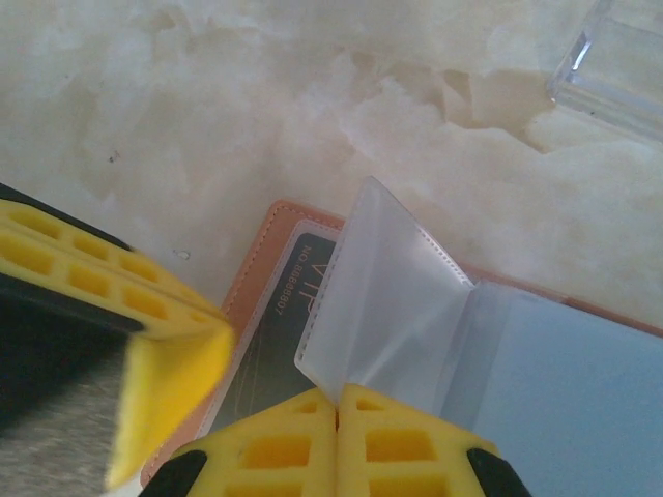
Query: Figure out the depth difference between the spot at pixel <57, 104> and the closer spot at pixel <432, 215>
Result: 4.8 centimeters
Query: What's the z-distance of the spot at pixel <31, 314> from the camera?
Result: 6.2 centimeters
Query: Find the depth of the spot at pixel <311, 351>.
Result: 9.0 centimeters
